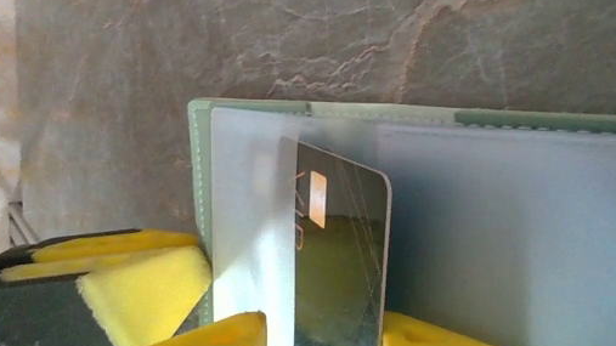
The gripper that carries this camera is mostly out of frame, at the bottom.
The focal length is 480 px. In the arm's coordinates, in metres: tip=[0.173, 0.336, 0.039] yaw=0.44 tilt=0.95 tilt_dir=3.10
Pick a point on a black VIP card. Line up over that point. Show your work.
Black VIP card: pixel (343, 197)
Where the gripper would land: (343, 327)
Gap right in the picture ≈ -0.002 m
Gap up in the picture ≈ 0.026 m
Picture right, in the arm's axes = (cos(yaw), sin(yaw)) = (cos(0.44), sin(0.44)) = (0.905, 0.426)
Picture up, in the arm's axes = (-sin(yaw), cos(yaw)) = (-0.426, 0.905)
Move = gap right × picture right + gap up × picture up = -0.002 × (0.905, 0.426) + 0.026 × (-0.426, 0.905) = (-0.013, 0.023) m
Target = tip + move = (0.173, 0.336) + (-0.013, 0.023) = (0.160, 0.359) m
Length of the move = √((-0.013)² + 0.023²) = 0.026 m
Lined up to begin with (within 0.02 m)? 0.026 ≥ 0.02, so no
